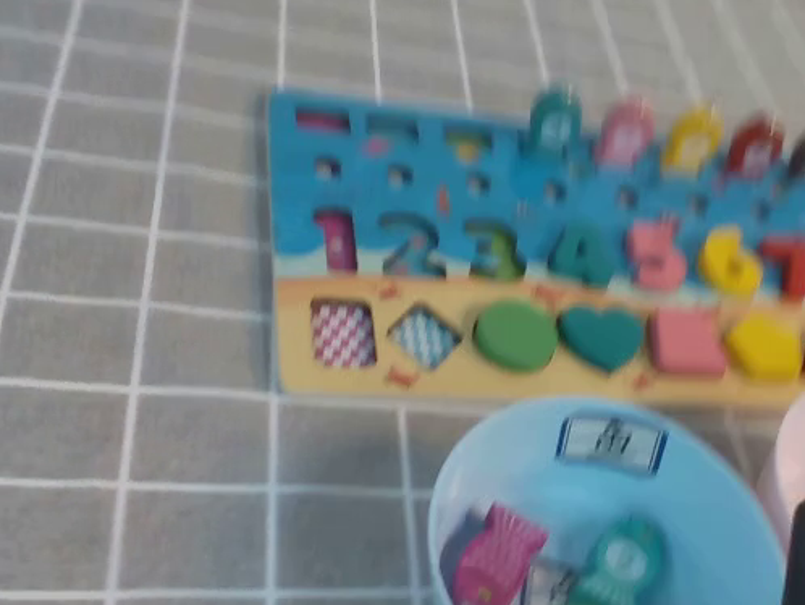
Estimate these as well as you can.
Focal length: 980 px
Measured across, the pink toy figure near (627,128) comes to 25 mm.
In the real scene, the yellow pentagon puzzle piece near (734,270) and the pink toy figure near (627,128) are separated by 91 mm, point to point.
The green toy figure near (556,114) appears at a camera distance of 476 mm.
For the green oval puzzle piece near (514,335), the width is 34 mm.
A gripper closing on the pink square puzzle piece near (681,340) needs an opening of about 32 mm.
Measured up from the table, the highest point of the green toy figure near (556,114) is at 35 mm.
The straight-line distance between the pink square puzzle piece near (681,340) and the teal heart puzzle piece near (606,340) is 35 mm.
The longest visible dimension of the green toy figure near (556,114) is 36 mm.
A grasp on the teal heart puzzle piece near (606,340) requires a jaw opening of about 35 mm.
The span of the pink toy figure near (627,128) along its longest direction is 37 mm.
